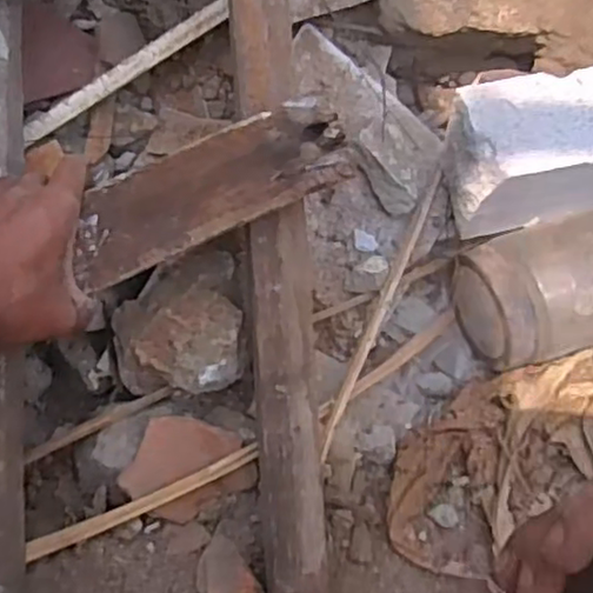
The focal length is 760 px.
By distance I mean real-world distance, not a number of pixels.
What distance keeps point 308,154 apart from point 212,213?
0.069 metres

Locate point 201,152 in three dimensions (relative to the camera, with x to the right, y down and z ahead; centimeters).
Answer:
(-5.7, -8.7, 44.5)

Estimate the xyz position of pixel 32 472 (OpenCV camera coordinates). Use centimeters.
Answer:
(-21.3, 14.0, 60.8)

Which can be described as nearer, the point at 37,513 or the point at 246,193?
the point at 246,193

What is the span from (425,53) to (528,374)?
0.909 ft

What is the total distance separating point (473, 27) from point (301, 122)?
215 mm

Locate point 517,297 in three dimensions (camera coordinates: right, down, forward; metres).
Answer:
(0.155, -0.001, 0.542)

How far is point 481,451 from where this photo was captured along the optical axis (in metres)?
0.609

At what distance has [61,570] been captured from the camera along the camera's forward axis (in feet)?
1.803

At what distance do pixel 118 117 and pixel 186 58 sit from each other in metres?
0.072

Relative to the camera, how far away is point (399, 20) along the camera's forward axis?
57.0 cm

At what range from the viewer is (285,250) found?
497 mm

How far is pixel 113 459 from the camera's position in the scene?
0.553 m

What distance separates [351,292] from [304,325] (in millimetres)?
118

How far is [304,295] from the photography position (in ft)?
1.632

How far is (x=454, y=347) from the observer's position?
0.631 meters

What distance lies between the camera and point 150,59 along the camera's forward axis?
544 mm

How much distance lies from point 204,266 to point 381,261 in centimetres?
14.6

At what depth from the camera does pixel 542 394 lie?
609 mm

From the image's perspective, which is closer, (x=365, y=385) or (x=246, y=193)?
(x=246, y=193)
